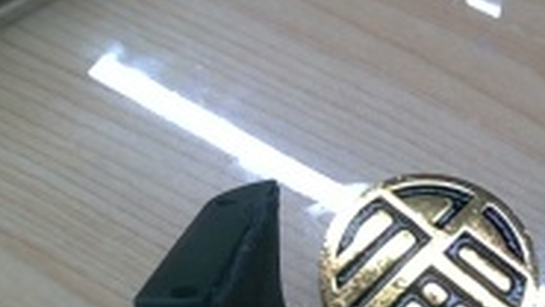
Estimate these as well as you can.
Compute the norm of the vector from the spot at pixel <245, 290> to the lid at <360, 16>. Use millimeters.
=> Around 99 mm.
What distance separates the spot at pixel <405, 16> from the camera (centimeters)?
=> Around 16.0 cm.
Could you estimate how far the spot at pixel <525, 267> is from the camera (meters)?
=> Around 0.083 m.
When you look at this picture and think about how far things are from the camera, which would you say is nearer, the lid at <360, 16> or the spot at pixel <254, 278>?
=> The spot at pixel <254, 278>.
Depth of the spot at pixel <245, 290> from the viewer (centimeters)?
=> Around 8.0 cm.
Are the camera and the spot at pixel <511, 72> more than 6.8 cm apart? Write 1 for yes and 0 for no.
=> 1
